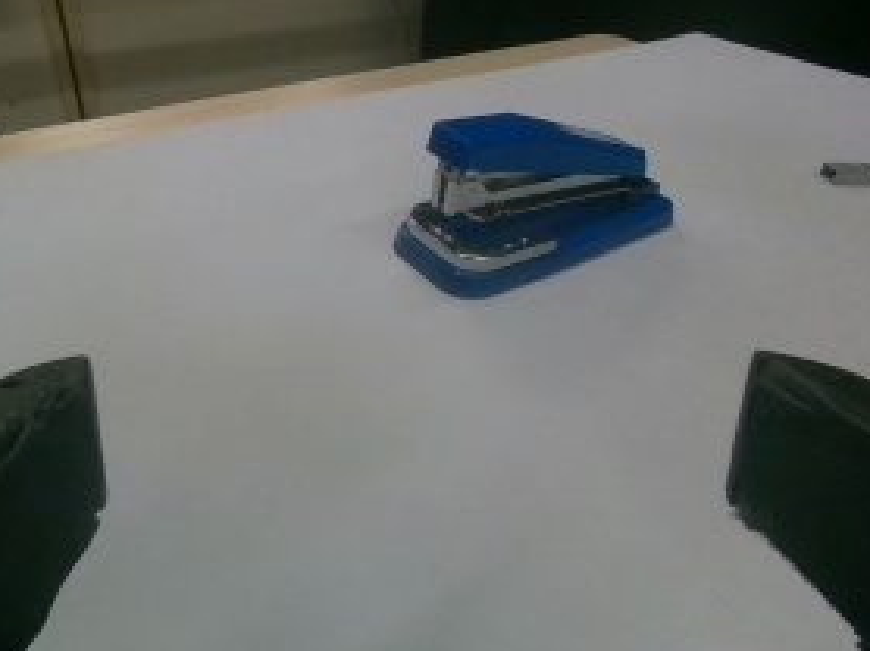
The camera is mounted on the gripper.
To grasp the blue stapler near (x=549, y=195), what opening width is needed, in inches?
approx. 2.7 inches
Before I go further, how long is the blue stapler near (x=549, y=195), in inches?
approx. 4.3 inches
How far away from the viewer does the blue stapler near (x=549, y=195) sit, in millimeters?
approx. 291 millimeters
